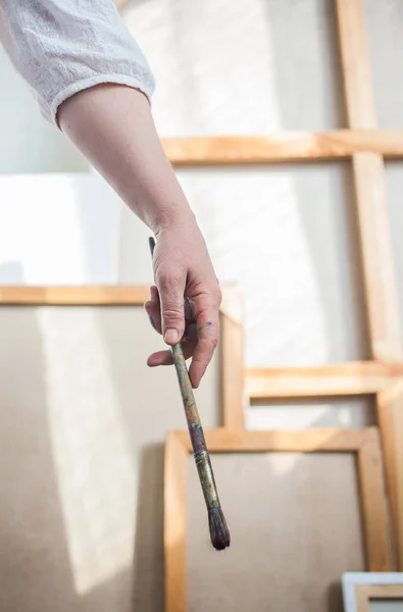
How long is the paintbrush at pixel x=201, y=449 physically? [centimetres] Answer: Around 30.0 centimeters long.
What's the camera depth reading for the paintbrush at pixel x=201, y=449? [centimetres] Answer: It's about 86.9 centimeters away.
